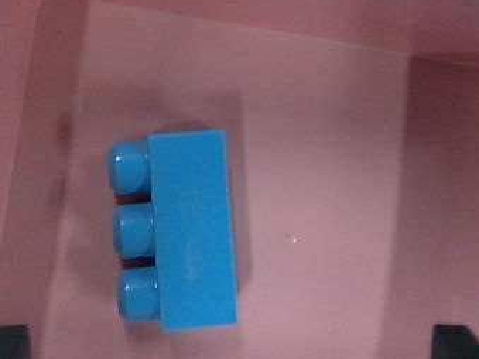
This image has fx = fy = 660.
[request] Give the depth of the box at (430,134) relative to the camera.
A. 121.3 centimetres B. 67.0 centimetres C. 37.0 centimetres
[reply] C
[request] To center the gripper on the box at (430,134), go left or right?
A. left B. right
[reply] B
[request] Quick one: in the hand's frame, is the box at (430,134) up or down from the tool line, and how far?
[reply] up: 1.3 centimetres
